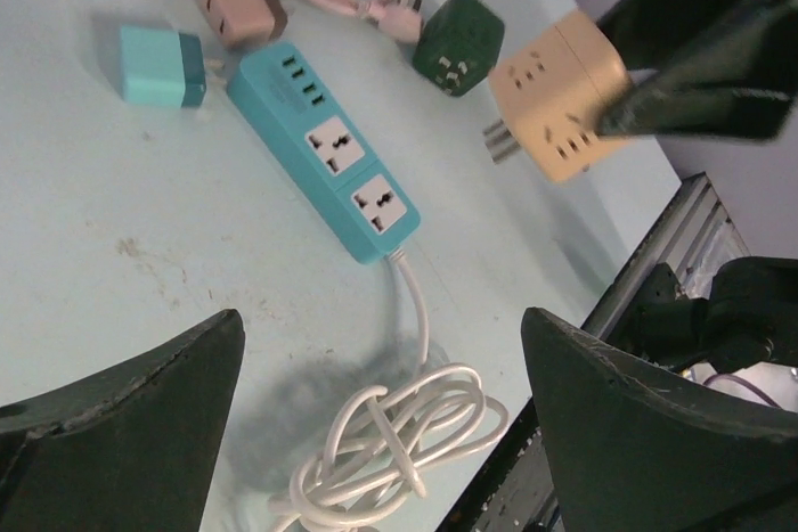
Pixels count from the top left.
Forward gap along the approach axis between gripper tips and the teal adapter located at (281, 96)? (Unit: centimetres)
Approximately 20.4 cm.
Figure out the distance from the fingertips to the dark green cube. (Unit: centimetres)
That's about 32.0 cm.
Horizontal alignment with the teal adapter located at (281, 96) requires moving which way, left or right?
For the teal adapter located at (281, 96), it's left.
